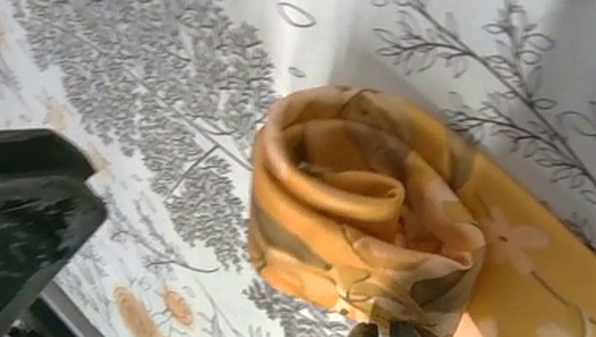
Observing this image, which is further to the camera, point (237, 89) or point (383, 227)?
point (237, 89)

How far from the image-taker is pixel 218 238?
0.781 feet

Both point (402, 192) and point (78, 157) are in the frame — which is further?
point (78, 157)

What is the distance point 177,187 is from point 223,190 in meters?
0.028

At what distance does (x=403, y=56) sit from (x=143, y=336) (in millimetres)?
247

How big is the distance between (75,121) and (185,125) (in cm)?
8.4

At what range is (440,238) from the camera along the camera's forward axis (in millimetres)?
129

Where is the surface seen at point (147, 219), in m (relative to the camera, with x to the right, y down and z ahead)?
(-0.057, 0.020, 0.276)

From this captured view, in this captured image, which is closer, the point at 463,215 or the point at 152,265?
the point at 463,215

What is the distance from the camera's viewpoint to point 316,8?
0.156 m

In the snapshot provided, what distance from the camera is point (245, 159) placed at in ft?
0.670

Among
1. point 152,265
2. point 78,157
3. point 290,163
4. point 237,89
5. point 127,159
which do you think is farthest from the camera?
point 152,265

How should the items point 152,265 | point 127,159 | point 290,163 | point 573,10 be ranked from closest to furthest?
point 573,10, point 290,163, point 127,159, point 152,265

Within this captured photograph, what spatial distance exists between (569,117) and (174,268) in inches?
7.58

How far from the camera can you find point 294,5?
162 mm

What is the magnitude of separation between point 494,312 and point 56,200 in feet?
0.291

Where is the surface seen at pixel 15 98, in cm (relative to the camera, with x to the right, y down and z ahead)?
(-12.5, -3.0, 32.9)

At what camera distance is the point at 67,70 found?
273mm

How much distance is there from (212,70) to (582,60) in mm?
111

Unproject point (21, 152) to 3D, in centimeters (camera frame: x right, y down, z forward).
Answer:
(-5.6, -0.3, 15.1)

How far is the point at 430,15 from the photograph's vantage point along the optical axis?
133 millimetres

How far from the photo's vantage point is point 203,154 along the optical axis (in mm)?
222

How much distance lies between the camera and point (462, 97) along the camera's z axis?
0.134 m
